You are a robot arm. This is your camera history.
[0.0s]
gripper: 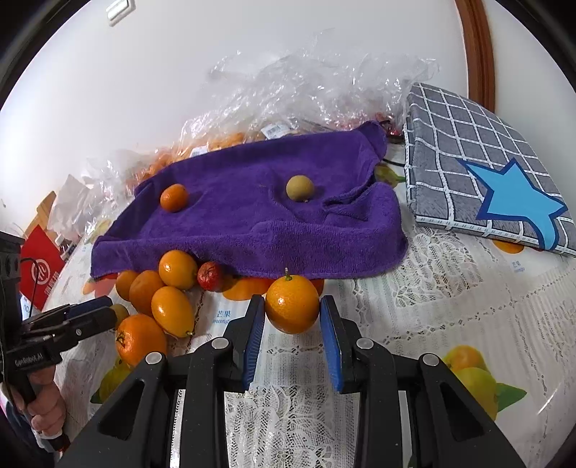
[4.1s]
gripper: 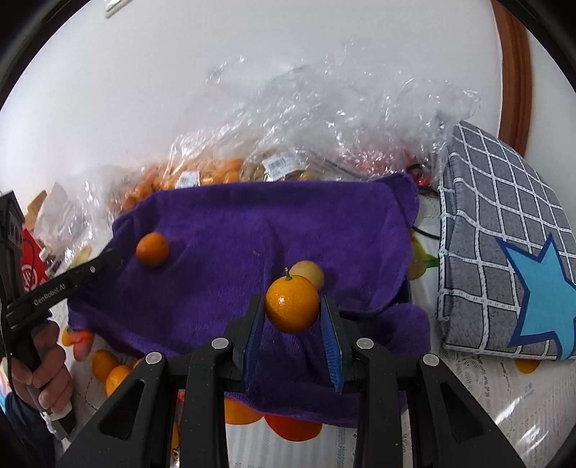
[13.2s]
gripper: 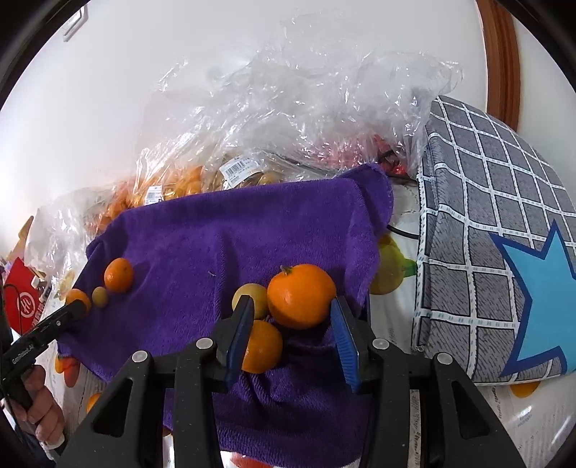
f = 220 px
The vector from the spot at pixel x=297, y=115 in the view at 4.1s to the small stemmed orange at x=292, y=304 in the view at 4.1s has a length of 0.275 m.
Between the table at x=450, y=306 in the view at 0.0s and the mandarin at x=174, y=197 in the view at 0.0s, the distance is 0.314 m.
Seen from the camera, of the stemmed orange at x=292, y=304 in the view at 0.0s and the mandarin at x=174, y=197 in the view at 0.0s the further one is the mandarin.
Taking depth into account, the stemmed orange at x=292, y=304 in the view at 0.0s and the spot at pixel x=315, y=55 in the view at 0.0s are 0.308 m apart.
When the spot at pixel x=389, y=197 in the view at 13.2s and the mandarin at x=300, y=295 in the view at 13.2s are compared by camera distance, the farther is the spot at pixel x=389, y=197 in the view at 13.2s.
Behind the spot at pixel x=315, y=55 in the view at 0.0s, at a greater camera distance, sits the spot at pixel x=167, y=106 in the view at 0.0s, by 0.175 m.
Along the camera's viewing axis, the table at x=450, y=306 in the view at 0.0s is 0.117 m out.
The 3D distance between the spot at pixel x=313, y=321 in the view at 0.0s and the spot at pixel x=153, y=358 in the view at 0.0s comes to 0.081 m.
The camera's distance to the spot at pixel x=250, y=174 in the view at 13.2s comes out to 0.253 m.
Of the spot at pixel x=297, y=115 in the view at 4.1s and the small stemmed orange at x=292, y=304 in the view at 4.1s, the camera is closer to the small stemmed orange at x=292, y=304 in the view at 4.1s.
